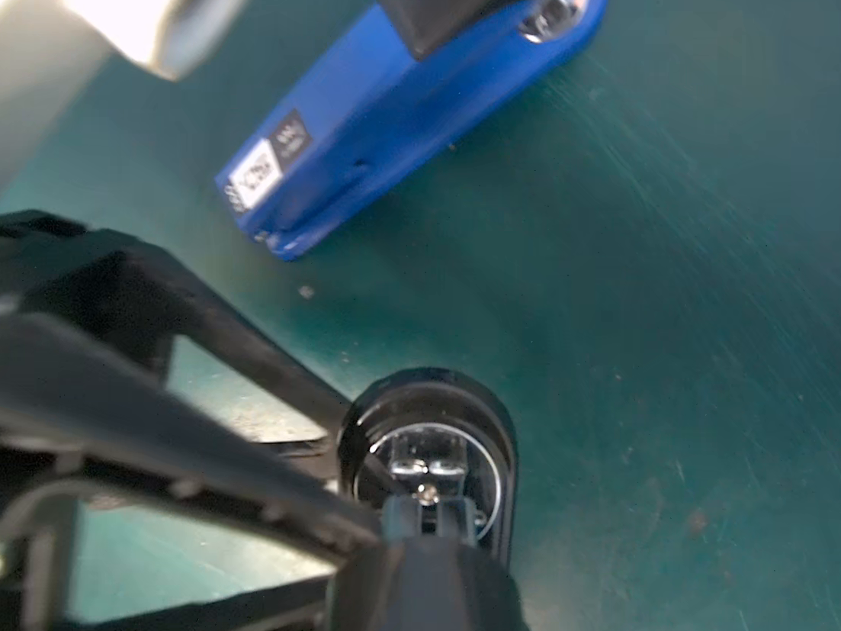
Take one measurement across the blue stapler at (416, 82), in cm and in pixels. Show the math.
True size ≈ 5.1 cm
Opposite edges: (365, 12), (457, 137)
Size in pixels = √((457 - 365)² + (137 - 12)²) = 155 px
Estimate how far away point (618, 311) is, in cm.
18.4
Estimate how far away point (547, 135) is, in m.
0.189
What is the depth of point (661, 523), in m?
0.182
